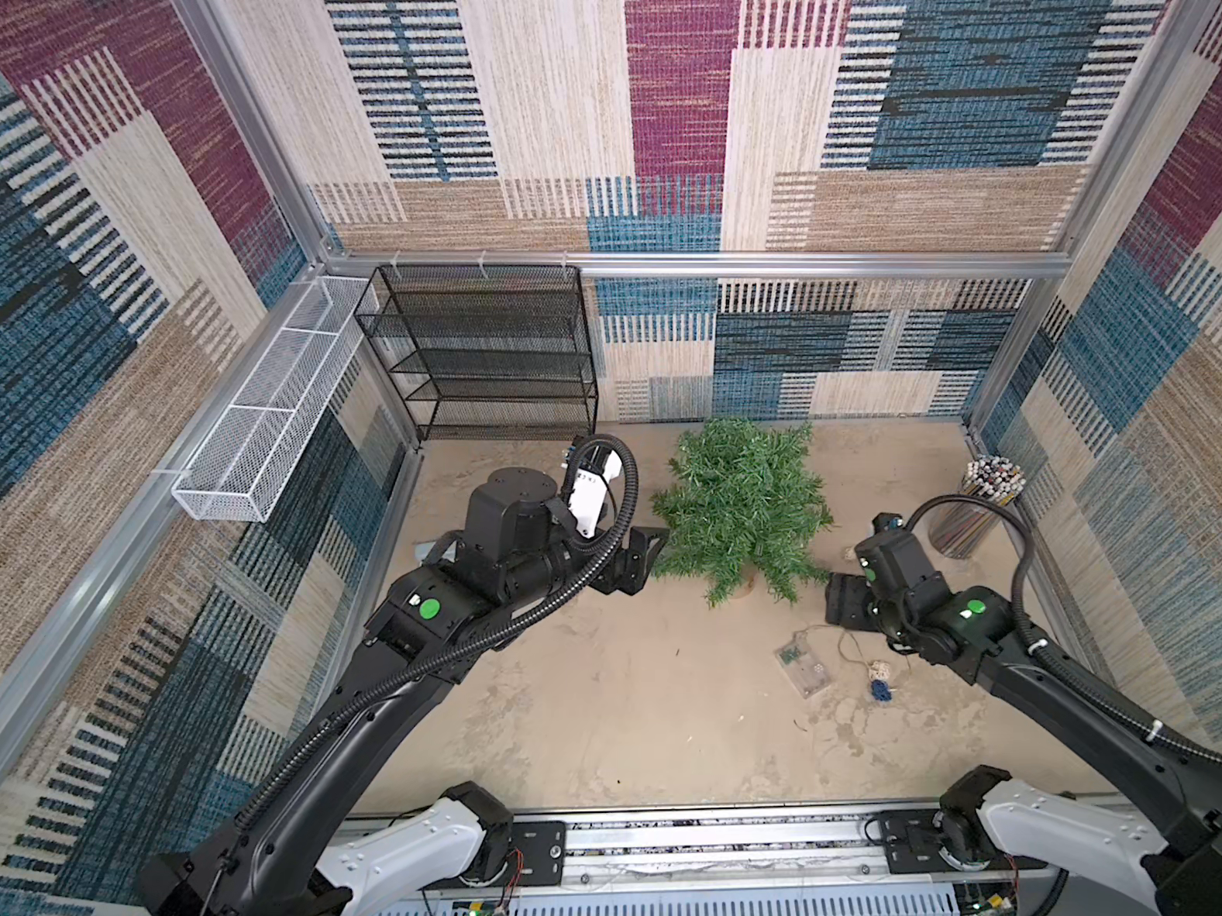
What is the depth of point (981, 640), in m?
0.532
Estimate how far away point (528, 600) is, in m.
0.513
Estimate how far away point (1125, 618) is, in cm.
87.1
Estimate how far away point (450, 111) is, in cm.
79.5
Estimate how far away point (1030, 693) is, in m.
0.506
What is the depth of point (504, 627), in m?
0.473
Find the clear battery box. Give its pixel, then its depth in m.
(797, 657), 0.909 m
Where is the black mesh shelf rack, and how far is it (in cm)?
(454, 342), 110.5 cm
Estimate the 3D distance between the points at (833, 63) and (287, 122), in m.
0.740
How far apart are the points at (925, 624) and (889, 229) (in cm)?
67.1
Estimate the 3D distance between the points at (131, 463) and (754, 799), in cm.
83.4
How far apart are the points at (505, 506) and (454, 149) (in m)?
0.651
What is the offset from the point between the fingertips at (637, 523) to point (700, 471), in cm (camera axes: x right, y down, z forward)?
7.4, -6.0, 7.6
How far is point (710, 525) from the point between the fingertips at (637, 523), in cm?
12.9
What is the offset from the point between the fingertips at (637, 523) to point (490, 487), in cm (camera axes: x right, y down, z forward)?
-10.5, -4.2, -19.6
